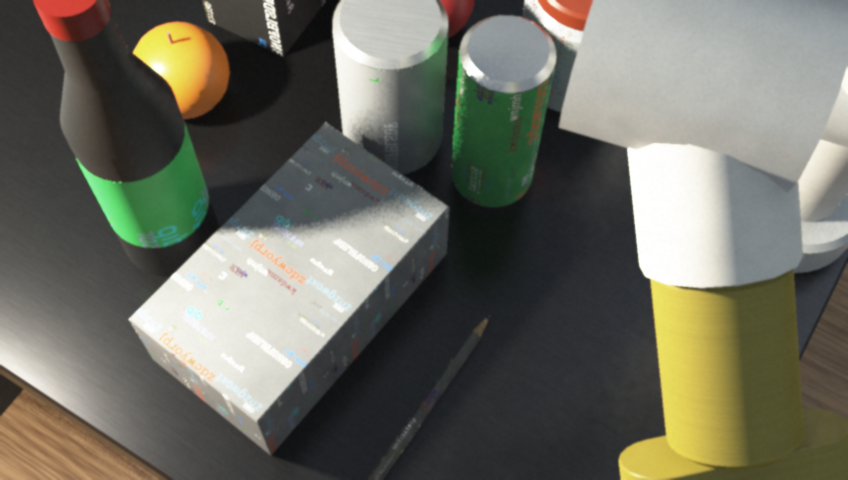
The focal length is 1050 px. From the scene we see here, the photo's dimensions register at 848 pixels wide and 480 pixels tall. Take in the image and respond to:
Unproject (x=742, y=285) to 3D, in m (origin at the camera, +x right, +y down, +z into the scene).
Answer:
(0.104, 0.015, 0.340)

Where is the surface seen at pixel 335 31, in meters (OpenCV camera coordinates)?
(-0.050, -0.118, 0.594)

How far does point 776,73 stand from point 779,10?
19 mm

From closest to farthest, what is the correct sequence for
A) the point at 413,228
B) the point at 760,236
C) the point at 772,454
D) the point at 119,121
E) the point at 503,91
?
the point at 760,236 < the point at 772,454 < the point at 119,121 < the point at 503,91 < the point at 413,228

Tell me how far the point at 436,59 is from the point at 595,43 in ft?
0.942

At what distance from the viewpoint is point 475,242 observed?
667 millimetres

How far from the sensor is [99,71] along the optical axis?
19.33 inches

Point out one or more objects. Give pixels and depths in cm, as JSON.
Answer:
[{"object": "can", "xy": [500, 108], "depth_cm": 57.6}, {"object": "bottle", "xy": [129, 139], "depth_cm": 52.5}]

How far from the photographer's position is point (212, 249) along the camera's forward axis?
1.944 feet

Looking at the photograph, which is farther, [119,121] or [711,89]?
[119,121]

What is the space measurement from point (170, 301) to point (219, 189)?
12.5 centimetres

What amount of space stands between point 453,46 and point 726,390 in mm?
439

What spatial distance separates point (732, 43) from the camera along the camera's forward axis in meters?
0.309

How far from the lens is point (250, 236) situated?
23.49 inches

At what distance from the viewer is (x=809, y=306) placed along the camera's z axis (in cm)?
64.9

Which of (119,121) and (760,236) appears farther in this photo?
(119,121)

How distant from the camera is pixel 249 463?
59.9 cm

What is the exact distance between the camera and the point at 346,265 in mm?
589
